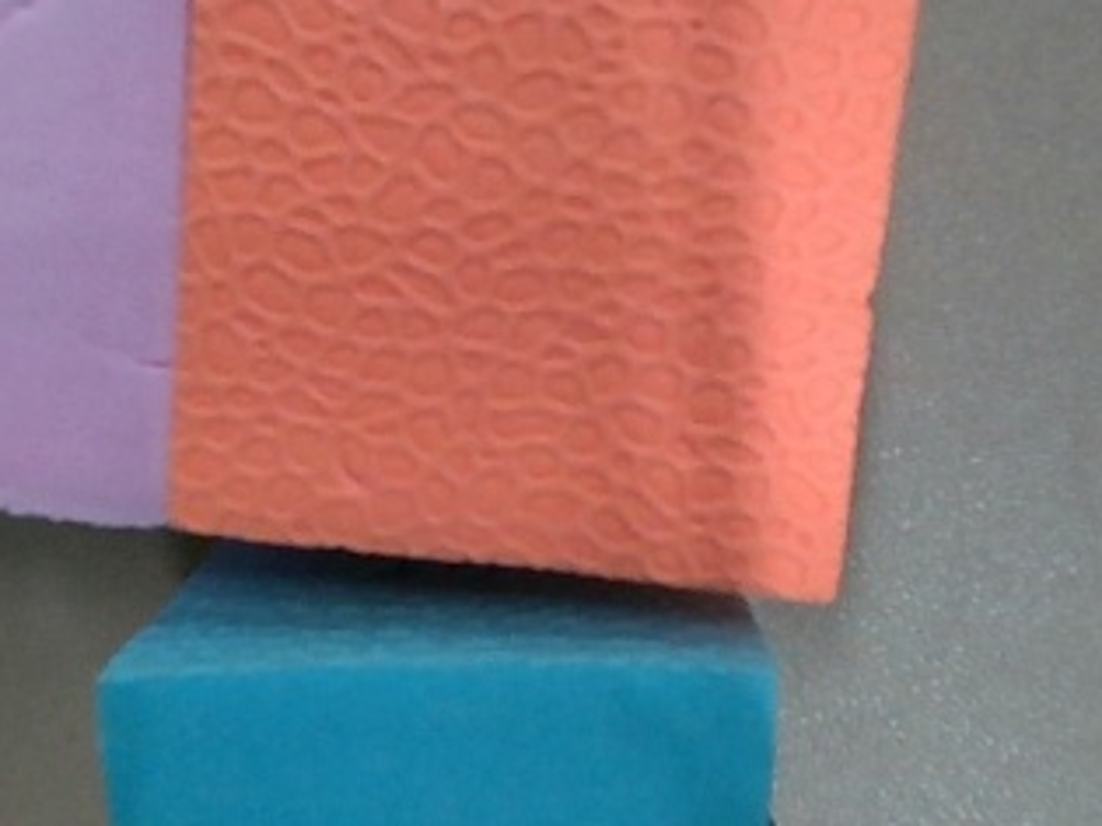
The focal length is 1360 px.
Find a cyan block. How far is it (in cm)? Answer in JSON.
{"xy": [439, 817], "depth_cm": 11.7}
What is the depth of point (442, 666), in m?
0.115
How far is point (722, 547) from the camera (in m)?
0.115
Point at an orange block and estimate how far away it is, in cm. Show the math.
Location: (540, 141)
Endpoints: (188, 182), (877, 257)
Size in the image = √((877 − 188)² + (257 − 182)²) = 693 px
Real size ≈ 5.8 cm
Depth = focal length × real size ÷ size in the image = 1360 × 5.8 ÷ 693 = 11.4 cm
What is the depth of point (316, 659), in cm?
11.6
